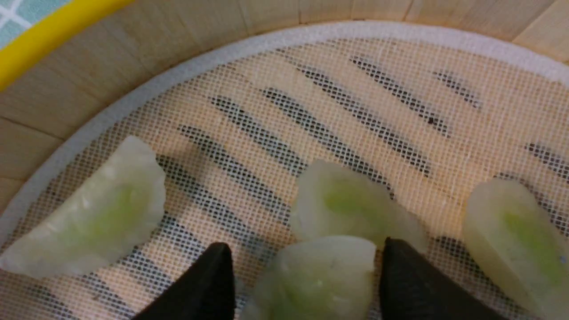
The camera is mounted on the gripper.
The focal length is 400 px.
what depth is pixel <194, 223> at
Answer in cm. Pixel <194, 223> sits about 12 cm away.
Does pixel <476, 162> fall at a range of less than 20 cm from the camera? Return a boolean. True
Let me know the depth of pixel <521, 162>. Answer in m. I'd say 0.13 m.
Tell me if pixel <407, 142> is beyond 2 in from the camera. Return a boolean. True
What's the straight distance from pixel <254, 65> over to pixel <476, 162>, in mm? About 80 mm apart.
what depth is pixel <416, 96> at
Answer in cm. Somewhere near 13 cm.
